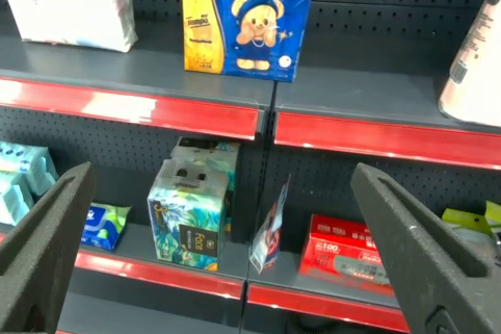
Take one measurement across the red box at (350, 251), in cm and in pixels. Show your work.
Real size ≈ 11.5 cm
Endpoints: (344, 279), (357, 223)
Size in pixels = √((357 − 344)² + (279 − 223)²) = 57 px
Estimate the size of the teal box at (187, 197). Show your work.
Real size ≈ 21.2 cm
Endpoints: (182, 264), (190, 162)
Size in pixels = √((190 − 182)² + (264 − 162)²) = 102 px
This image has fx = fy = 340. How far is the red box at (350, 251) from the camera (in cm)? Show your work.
Distance = focal length × real size ÷ size in pixels = 340 × 11.5 ÷ 57 = 68.6 cm
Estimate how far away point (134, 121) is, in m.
0.474
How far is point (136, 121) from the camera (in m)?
0.473
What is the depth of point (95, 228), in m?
0.739
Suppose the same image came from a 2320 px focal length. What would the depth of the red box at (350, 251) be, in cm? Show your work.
Distance = focal length × real size ÷ size in pixels = 2320 × 11.5 ÷ 57 = 468.1 cm
